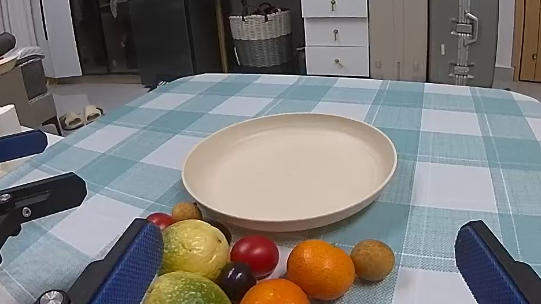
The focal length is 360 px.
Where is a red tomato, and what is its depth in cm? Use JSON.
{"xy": [258, 252], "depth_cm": 21.6}
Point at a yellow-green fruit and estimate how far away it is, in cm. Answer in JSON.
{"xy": [194, 247], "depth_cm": 19.3}
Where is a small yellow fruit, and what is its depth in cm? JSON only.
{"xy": [374, 260], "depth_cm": 20.6}
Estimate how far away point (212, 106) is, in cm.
54.9
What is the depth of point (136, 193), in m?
0.322
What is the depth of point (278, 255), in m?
0.223
